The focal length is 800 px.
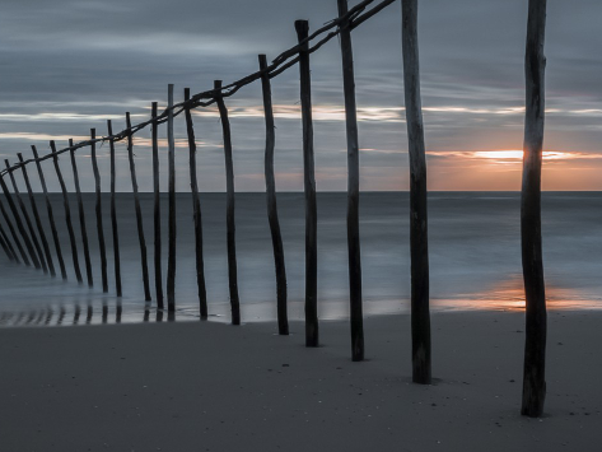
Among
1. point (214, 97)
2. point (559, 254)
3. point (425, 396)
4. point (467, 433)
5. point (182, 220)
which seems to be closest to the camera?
point (467, 433)

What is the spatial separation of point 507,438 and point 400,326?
16.0 feet

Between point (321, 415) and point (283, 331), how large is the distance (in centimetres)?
345

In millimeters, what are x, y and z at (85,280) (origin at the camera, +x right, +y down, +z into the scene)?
(-4954, 1256, 18301)

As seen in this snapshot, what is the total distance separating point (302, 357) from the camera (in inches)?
293

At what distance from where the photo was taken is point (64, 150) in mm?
16757

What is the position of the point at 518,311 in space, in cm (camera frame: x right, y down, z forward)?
(304, 119, 1131)

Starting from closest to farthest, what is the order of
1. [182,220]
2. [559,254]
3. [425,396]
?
[425,396] → [559,254] → [182,220]

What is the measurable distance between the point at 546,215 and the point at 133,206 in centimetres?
4105

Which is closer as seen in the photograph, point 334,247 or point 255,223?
point 334,247

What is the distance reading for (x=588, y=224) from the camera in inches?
1729

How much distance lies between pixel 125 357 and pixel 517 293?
9.35m

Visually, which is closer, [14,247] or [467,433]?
[467,433]

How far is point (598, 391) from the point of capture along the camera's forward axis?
6.00 m

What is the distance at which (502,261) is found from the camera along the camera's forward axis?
78.4 feet

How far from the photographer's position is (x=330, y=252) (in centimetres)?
2701

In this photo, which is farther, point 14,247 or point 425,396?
point 14,247

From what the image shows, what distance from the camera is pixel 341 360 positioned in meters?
7.28

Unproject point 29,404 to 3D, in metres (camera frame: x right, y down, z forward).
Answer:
(-1.94, 1.27, 5.69)

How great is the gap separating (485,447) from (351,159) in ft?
10.7

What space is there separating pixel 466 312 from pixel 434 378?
4928 mm

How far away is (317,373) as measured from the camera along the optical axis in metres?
6.69

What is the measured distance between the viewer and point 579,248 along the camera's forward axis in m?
29.0
